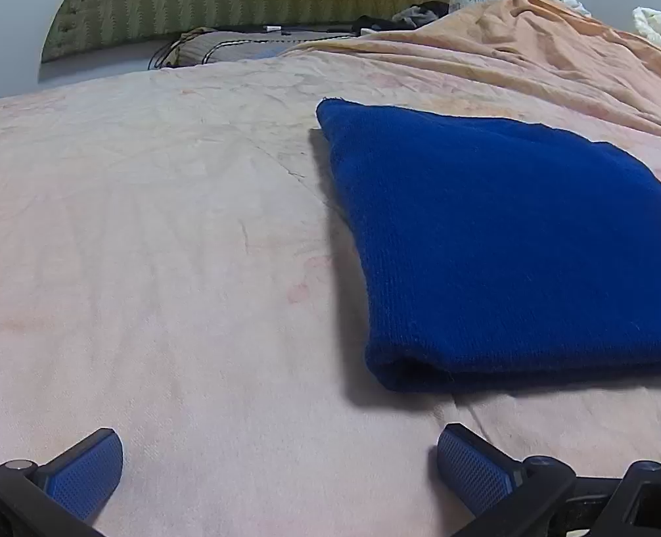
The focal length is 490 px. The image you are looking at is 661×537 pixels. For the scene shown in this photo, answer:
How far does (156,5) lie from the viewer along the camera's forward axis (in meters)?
1.220

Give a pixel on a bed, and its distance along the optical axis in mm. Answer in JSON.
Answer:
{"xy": [57, 273], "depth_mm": 208}

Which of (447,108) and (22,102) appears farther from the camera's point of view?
(22,102)

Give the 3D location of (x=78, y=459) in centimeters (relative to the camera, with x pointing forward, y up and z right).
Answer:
(9.8, -4.4, -5.9)

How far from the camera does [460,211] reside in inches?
8.16

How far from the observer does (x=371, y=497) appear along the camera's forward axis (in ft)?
0.407

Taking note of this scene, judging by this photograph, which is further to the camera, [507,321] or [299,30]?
[299,30]

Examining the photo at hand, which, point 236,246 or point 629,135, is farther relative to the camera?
point 629,135

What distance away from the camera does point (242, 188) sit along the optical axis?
11.40 inches

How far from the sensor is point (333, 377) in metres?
0.163

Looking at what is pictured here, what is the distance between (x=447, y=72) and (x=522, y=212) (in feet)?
1.475

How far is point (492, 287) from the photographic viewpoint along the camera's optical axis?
0.556 feet

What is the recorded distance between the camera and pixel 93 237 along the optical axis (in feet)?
0.777

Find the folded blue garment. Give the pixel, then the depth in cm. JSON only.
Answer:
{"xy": [517, 247], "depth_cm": 19.1}

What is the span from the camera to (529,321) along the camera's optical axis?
159mm

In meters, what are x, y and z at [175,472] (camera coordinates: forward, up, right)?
(0.126, -0.058, -0.044)

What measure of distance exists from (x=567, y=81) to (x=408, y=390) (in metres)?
0.567

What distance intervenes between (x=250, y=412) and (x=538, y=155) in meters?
0.222

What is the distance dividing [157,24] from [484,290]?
1.415 m
